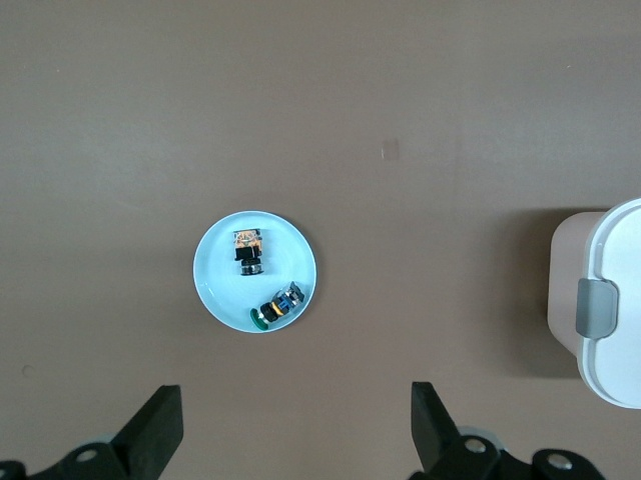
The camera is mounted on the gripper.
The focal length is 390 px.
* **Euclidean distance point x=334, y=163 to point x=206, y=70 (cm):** 22.9
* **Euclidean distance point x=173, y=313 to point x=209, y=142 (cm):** 27.2
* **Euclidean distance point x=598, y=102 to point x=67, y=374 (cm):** 91.2
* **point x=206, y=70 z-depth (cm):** 56.0
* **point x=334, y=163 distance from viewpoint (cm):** 56.7
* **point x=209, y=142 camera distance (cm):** 57.4
